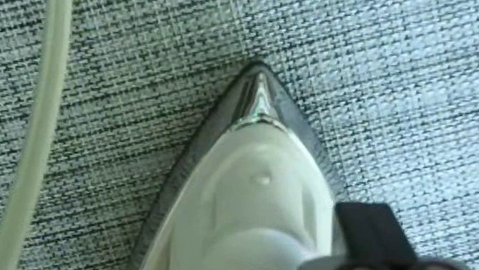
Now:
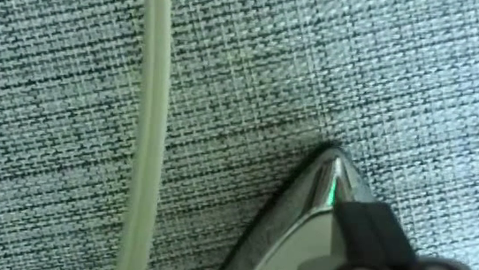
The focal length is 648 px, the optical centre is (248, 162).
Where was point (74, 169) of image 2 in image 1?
[13, 122]
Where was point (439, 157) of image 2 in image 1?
[363, 96]
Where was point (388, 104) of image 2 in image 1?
[311, 47]
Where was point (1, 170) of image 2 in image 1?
out of view
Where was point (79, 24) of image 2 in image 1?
out of view
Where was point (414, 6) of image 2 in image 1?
out of view
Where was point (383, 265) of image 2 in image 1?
on the gripper
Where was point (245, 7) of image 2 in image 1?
out of view
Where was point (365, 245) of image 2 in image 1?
on the gripper
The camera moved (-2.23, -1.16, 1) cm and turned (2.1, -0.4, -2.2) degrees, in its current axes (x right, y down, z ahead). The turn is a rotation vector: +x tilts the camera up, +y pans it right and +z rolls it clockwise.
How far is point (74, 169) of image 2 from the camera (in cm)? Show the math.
In image 1: (13, 122)
Lens distortion: small
Corrected for the turn = (13, 122) rotated by (-2.1, 0.4, 2.2) degrees = (20, 137)
Parallax in x = 20 - 74 = -54 px
Pixels from centre = 20 - 248 = -228 px
Depth = (focal length * move right - pixels from centre * move ahead) / parallax = (648 * (-2.23) - (-228) * 1) / (-54) = (-1445.04 - (-228)) / (-54) = -1217.04 / (-54) = 22.5 cm
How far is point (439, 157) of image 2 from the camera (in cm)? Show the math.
In image 1: (363, 96)
Lens distortion: small
Corrected for the turn = (363, 96) rotated by (-2.1, 0.4, 2.2) degrees = (369, 124)
Parallax in x = 369 - 439 = -70 px
Pixels from centre = 369 - 248 = 121 px
Depth = (focal length * move right - pixels from centre * move ahead) / parallax = (648 * (-2.23) - 121 * 1) / (-70) = (-1445.04 - 121) / (-70) = -1566.04 / (-70) = 22.4 cm
